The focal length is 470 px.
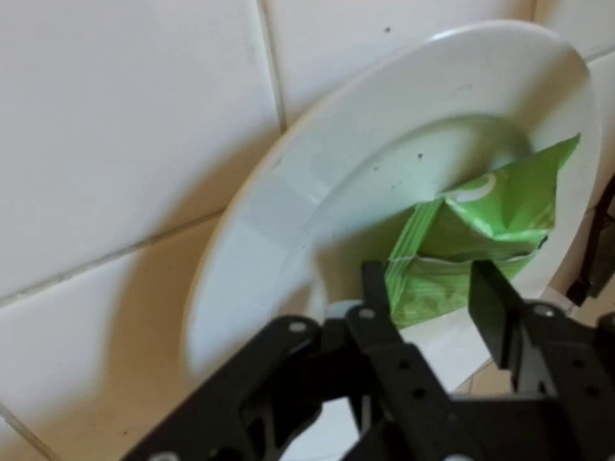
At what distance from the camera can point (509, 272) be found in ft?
0.632

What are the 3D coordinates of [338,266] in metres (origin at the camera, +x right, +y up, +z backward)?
(0.013, -0.014, -0.187)

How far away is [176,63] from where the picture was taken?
0.124m

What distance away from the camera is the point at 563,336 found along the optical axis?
0.356 ft

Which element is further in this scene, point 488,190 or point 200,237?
point 488,190

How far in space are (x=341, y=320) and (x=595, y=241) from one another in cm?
25.3

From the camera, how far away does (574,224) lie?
24.4 centimetres

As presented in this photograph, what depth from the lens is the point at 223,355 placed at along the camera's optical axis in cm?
16.7

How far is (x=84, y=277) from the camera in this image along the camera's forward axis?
0.145 meters

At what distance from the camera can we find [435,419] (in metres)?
0.078

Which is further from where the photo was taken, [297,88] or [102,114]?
[297,88]

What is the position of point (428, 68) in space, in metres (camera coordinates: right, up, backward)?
(0.037, 0.050, -0.143)

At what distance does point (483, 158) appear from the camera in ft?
0.626

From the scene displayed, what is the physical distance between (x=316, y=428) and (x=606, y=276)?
222 millimetres

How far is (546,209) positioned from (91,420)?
185 millimetres

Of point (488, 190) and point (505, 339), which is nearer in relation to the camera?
point (505, 339)

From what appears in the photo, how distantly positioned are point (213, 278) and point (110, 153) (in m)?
0.046

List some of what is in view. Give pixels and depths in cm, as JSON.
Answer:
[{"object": "green packet", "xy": [495, 210], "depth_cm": 17.2}, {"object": "pale plate", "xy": [343, 146], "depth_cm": 14.7}]
